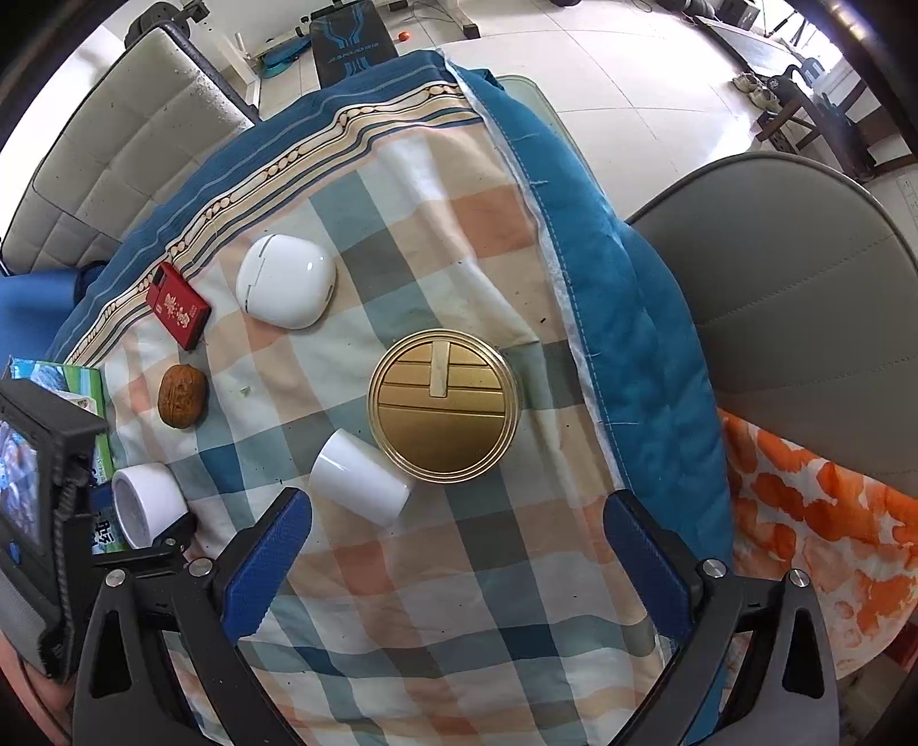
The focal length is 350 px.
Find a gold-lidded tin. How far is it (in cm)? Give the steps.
Position in the image: (444, 397)
Edges: (430, 481), (456, 331)
Size in the image = sqrt((456 - 430)**2 + (481 - 331)**2) = 152 px
True size ~ 6.7 cm
Depth = focal length * true size / size in the image = 350 * 6.7 / 152 = 15.4 cm
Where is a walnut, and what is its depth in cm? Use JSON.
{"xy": [183, 389], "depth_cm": 17.0}
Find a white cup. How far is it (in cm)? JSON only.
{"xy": [351, 475], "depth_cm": 15.4}
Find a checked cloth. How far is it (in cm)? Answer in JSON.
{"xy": [489, 617], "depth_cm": 16.8}
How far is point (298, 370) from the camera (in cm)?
17.5
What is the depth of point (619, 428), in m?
0.15
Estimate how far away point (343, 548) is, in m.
0.18
